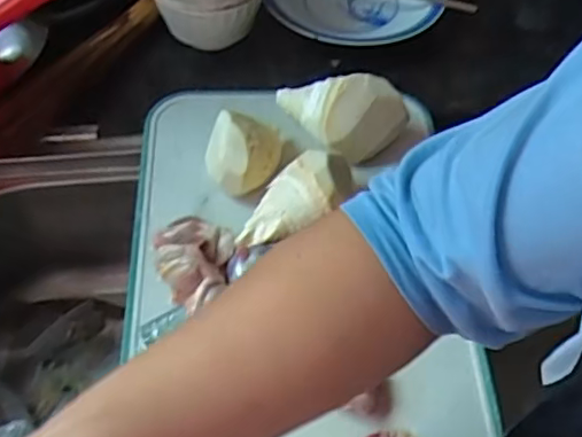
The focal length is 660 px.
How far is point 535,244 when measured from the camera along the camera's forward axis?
0.26 metres

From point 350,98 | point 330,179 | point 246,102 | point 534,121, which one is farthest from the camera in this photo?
point 246,102

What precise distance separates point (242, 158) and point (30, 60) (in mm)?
310

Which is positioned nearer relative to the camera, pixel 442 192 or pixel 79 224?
pixel 442 192

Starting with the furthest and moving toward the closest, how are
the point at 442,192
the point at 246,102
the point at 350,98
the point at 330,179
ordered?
the point at 246,102 → the point at 350,98 → the point at 330,179 → the point at 442,192

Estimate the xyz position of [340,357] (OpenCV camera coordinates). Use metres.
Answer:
(0.023, 0.064, 0.302)

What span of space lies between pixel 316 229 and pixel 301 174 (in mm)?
194

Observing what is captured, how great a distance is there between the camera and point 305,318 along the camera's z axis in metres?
0.29

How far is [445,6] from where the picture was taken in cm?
69.4

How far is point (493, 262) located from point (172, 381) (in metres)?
0.14

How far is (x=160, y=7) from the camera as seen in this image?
2.145ft

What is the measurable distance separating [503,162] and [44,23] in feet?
1.82

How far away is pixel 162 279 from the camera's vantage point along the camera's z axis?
526mm

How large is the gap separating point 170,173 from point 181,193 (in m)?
0.02

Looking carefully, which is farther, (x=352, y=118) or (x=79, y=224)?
(x=79, y=224)

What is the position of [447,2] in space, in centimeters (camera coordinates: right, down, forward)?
(16.5, -22.8, 69.6)

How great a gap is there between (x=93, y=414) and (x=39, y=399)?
38.0 centimetres

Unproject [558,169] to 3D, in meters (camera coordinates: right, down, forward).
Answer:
(0.100, -0.018, 0.248)

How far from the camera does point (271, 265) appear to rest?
31.1cm

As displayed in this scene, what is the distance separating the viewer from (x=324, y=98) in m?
0.58

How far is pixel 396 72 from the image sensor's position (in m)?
0.66

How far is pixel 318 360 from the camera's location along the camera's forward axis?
0.30 meters

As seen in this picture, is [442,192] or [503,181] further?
[442,192]
